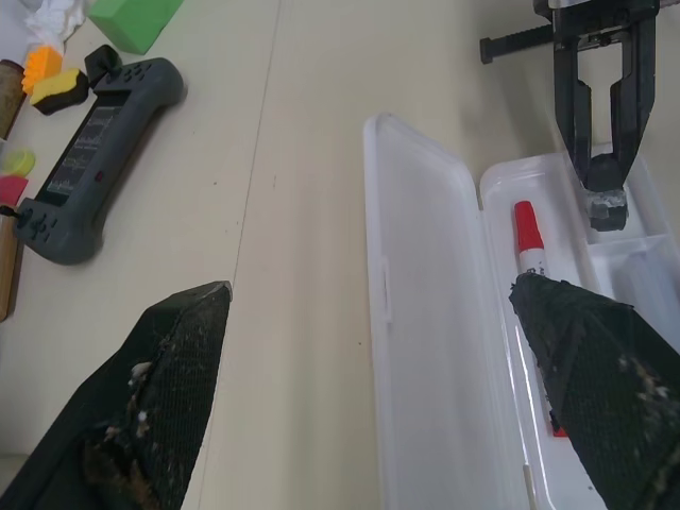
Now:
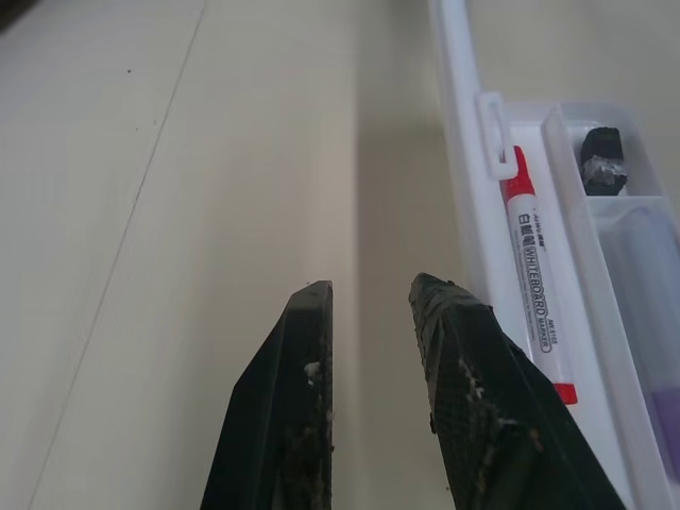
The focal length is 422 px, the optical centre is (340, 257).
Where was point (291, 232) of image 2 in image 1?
[346, 299]
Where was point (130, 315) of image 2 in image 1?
[242, 374]
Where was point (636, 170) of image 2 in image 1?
[648, 205]
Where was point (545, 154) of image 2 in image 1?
[556, 201]
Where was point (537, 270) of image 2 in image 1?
hidden
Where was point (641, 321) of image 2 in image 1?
hidden
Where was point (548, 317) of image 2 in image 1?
hidden
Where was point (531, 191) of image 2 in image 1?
[540, 245]
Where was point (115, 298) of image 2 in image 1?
[231, 362]
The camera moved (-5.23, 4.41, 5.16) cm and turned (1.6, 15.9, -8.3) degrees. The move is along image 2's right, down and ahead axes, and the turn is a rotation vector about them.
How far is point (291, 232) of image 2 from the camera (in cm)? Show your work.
Match in image 1: (346, 299)
Lens distortion: small
Without the rotation = (346, 299) rotated by (-1.6, -15.9, 8.3) degrees = (219, 304)
Shift in x = 219 − 291 = -72 px
Pixels from centre = 219 − 340 = -121 px
Depth = (focal length × move right − pixels from centre × move ahead) ÷ shift = (422 × (-5.23) − (-121) × 5.16) ÷ (-72) = (-2207.06 − (-624.36)) ÷ (-72) = -1582.7 ÷ (-72) = 22.0 cm
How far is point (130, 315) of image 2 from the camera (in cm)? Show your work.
Match in image 1: (242, 374)
Lens distortion: small
Without the rotation = (242, 374) rotated by (-1.6, -15.9, 8.3) degrees = (85, 375)
Shift in y = 375 − 315 = 60 px
Pixels from centre = 375 − 257 = 118 px
Depth = (focal length × move down − pixels from centre × move ahead) ÷ shift = (422 × 4.41 − 118 × 5.16) ÷ 60 = (1861.02 − 608.88) ÷ 60 = 1252.14 ÷ 60 = 20.9 cm
